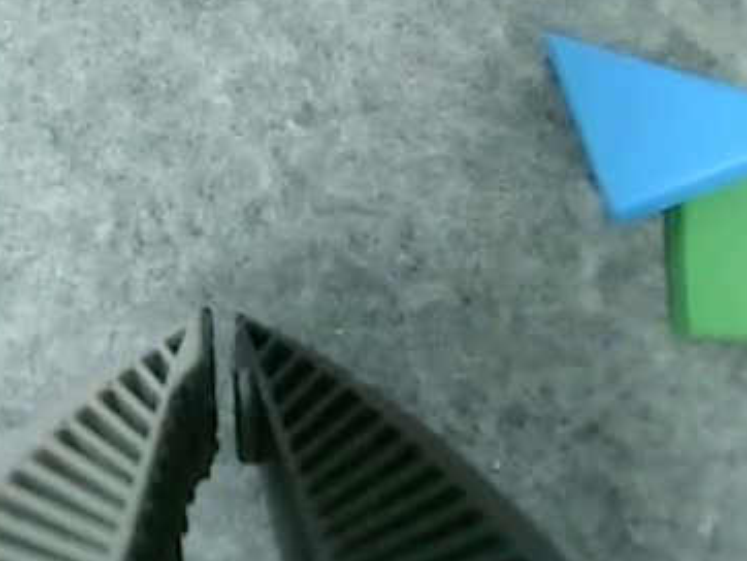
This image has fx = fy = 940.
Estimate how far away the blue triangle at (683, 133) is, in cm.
13.8
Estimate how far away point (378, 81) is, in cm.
15.1
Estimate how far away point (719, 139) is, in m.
0.133
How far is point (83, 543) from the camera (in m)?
0.087
